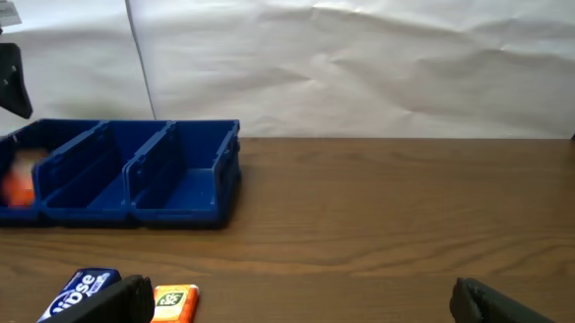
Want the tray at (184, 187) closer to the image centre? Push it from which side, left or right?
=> left
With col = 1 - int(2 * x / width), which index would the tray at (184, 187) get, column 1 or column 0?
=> column 1
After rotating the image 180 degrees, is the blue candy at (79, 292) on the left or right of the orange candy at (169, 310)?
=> right
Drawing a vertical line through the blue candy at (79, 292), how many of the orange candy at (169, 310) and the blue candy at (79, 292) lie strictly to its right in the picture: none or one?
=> one
